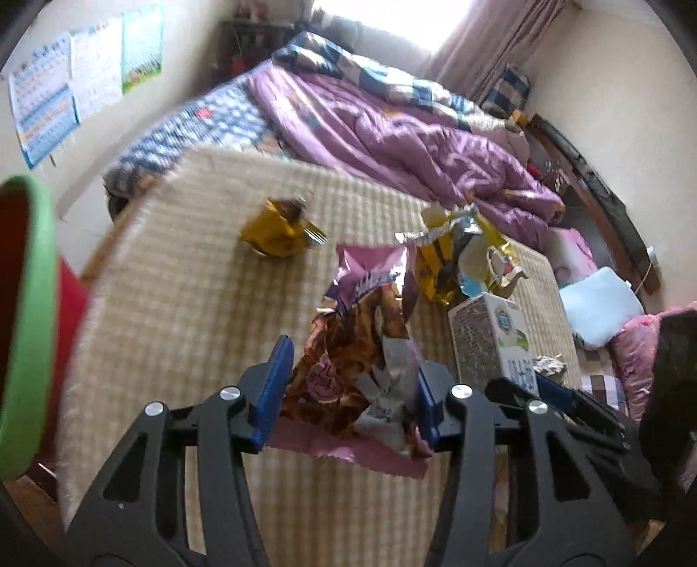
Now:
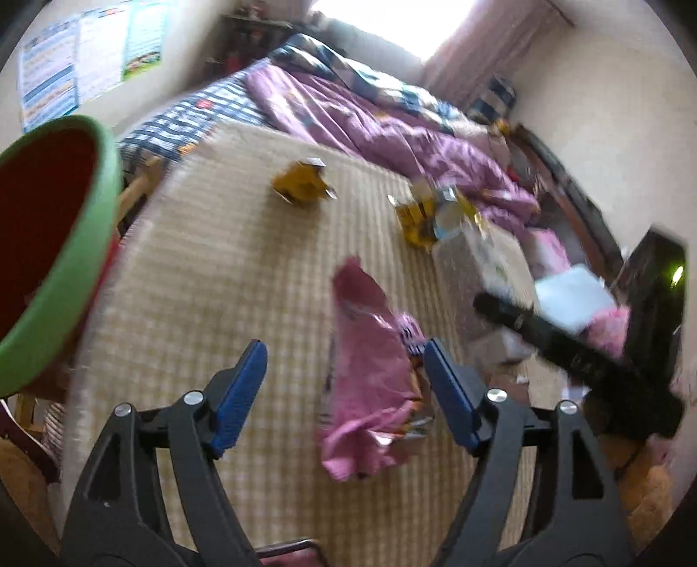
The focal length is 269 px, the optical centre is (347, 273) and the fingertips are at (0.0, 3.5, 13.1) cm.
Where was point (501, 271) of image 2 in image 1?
[523, 340]
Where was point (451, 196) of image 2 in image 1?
[474, 227]
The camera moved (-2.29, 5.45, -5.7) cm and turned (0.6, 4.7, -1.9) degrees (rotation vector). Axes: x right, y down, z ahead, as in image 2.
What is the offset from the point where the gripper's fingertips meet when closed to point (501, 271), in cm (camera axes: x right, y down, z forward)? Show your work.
Match in image 1: (523, 340)
Lens distortion: too large to triangulate
Estimated depth: about 19.7 cm
Right of the camera: about 12.8 cm
Down from the camera: about -0.2 cm
From the fingertips = (right, down, depth) - fingertips = (12.8, -0.2, 19.7) - (0.0, 3.5, 13.1) = (12.8, -3.7, 6.6) cm
Between the fingers? no
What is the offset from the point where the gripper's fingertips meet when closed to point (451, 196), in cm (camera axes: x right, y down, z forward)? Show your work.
Match in image 1: (474, 227)
Lens distortion: too large to triangulate
Estimated depth: about 28.0 cm
Right of the camera: about 11.9 cm
Down from the camera: about -8.7 cm
From the fingertips = (right, down, depth) - fingertips = (11.9, -8.7, 28.0) - (0.0, 3.5, 13.1) = (11.9, -12.2, 14.9) cm
Between the fingers? no
